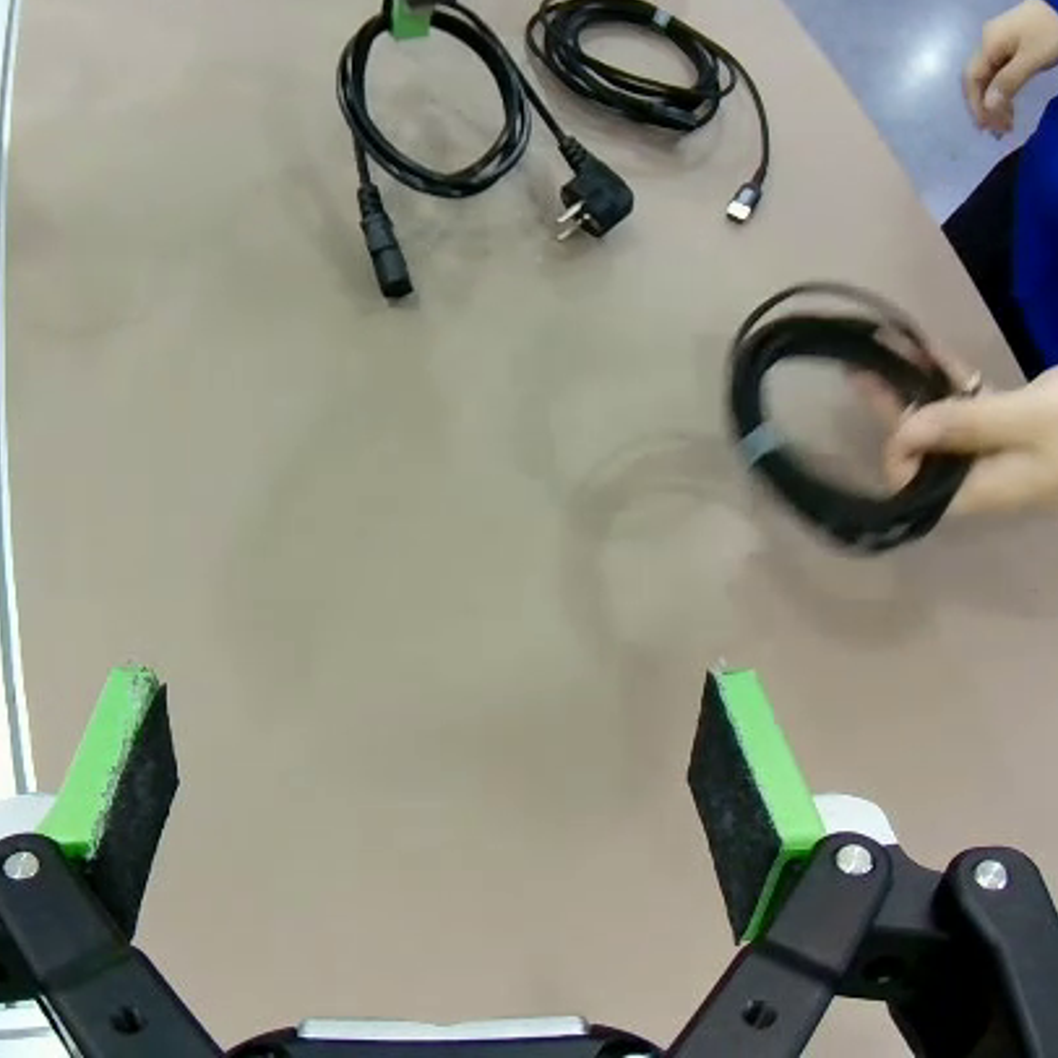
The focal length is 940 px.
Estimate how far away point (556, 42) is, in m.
0.582
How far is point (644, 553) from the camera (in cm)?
43.5
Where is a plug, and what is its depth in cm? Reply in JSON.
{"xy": [598, 199], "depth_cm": 49.8}
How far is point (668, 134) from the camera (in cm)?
57.4
